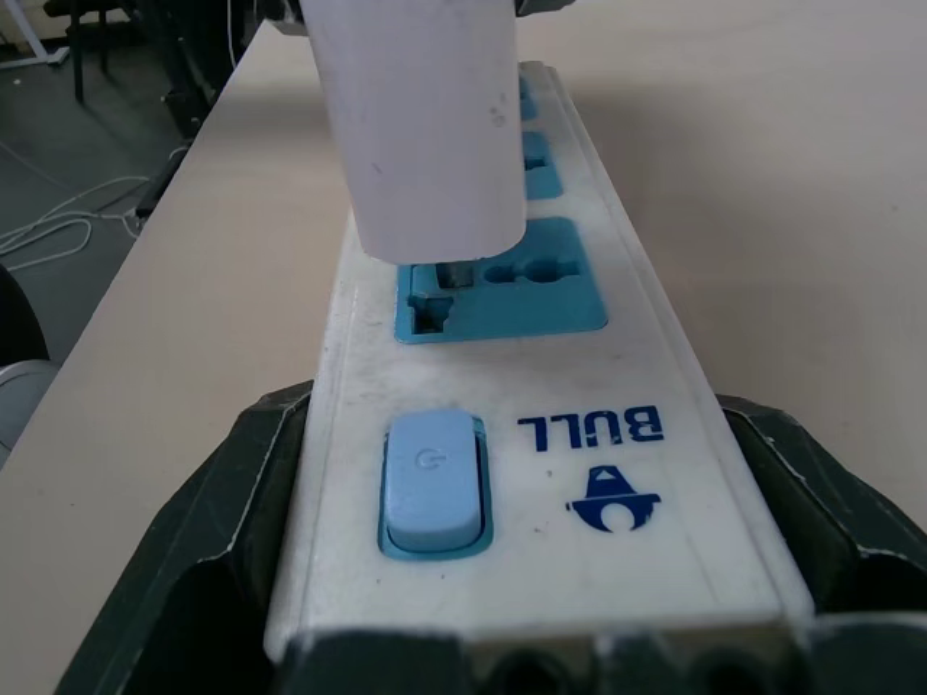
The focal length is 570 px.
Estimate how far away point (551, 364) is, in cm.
8.0
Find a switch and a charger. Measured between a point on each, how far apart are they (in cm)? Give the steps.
Switch: at (430, 477), depth ~ 6.7 cm
Charger: at (428, 115), depth ~ 6.5 cm
Gap in the image plane ~ 4.2 cm
Depth gap = 6.7 - 6.5 = 0.2 cm
Straight-line distance = sqrt(gap in the image plane**2 + depth gap**2) = sqrt(4.2**2 + 0.2**2) = 4.2 cm
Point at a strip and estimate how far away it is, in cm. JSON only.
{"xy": [638, 364], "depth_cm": 7.9}
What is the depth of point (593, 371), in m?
0.079
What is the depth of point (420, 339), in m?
0.086
